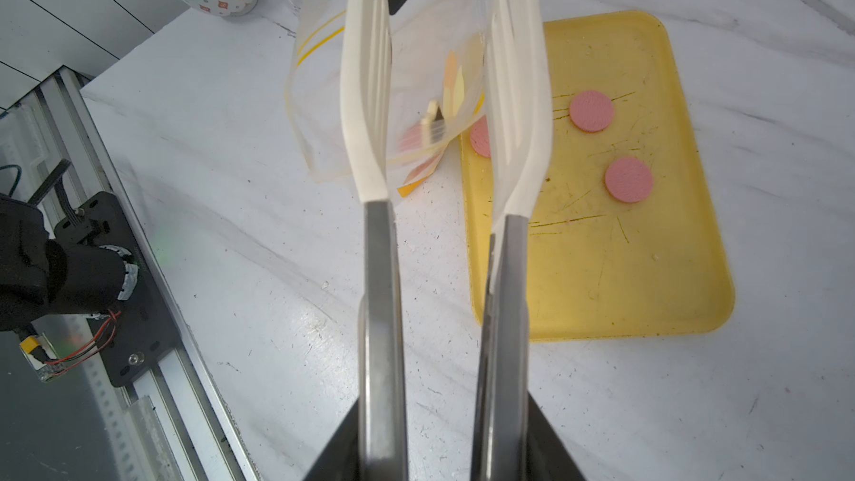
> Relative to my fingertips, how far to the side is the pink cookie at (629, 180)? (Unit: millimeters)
right: 173 millimeters
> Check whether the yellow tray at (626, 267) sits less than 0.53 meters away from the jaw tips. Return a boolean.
true
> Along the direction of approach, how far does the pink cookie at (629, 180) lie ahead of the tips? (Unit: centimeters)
22.7 centimeters
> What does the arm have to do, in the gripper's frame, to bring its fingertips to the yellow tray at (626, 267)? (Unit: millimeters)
right: 162 millimeters, down: 74 millimeters, forward: 180 millimeters
